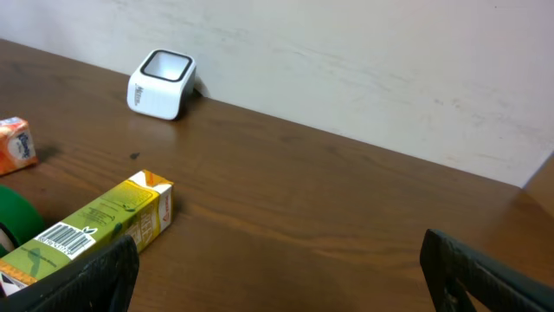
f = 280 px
> Which side of the frame, right or left, holds the barcode?
left
> With the camera's leftward direction counted as positive, is the sideways correction the gripper needs to line up with the barcode positive or negative?
positive
